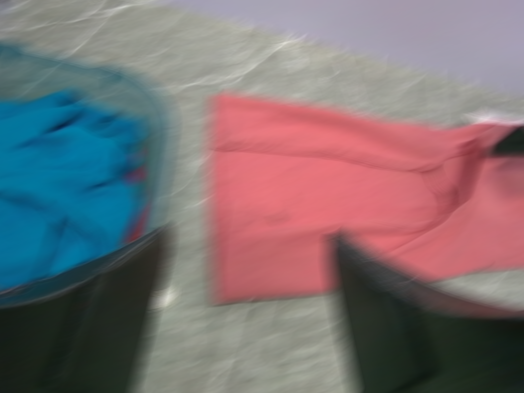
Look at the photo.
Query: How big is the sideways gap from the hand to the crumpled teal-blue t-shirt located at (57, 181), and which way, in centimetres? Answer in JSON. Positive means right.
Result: {"right_cm": -15.9}
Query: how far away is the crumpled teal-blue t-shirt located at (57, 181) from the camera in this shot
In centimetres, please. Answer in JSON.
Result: {"estimate_cm": 25.6}
